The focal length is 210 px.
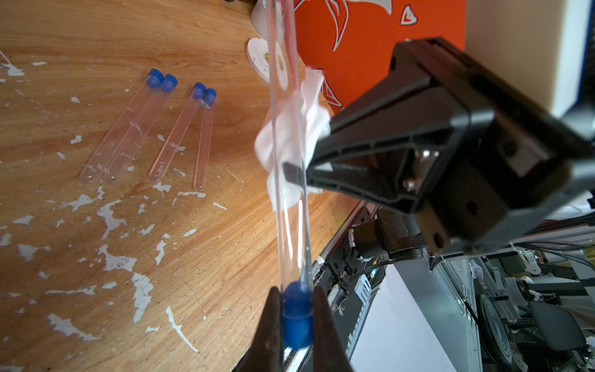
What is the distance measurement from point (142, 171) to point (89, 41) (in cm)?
16.5

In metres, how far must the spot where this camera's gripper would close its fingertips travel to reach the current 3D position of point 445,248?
0.08

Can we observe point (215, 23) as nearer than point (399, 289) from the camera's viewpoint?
Yes

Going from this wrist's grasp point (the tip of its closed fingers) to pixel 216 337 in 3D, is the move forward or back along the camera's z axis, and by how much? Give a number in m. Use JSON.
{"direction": "forward", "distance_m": 0.120}

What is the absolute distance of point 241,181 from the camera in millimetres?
311

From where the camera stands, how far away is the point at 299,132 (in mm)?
103

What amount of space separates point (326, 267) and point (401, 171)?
0.28m

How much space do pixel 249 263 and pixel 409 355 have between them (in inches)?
14.88

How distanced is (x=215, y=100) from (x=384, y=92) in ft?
1.00

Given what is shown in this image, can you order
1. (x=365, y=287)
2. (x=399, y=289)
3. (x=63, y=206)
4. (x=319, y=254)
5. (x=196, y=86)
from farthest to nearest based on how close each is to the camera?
(x=399, y=289) → (x=365, y=287) → (x=319, y=254) → (x=196, y=86) → (x=63, y=206)

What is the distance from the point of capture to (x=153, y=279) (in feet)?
0.66

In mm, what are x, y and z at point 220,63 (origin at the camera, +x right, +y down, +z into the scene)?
(-147, -200, 380)

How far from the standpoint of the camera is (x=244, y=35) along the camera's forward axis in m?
0.47

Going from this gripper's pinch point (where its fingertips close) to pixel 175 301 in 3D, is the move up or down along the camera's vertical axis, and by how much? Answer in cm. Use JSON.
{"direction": "down", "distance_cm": 6.2}

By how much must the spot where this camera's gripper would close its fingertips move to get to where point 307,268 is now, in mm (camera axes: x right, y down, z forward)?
(3, -12, 0)

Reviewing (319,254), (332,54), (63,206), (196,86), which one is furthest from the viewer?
(332,54)

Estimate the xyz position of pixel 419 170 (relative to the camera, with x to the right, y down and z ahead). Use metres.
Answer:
(0.062, -0.004, 0.109)

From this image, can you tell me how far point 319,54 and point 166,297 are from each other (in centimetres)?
69.0

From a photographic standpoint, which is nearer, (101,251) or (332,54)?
(101,251)

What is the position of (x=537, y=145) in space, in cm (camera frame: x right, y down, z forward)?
(8.7, -1.2, 7.7)

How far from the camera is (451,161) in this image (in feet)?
0.33

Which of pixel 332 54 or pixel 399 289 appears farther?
pixel 332 54

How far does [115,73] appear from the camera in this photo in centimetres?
25.3

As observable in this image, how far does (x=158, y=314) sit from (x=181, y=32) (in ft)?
1.27

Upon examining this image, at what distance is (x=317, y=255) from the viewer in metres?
0.35

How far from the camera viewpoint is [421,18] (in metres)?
0.50

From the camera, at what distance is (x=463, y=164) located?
9.9cm
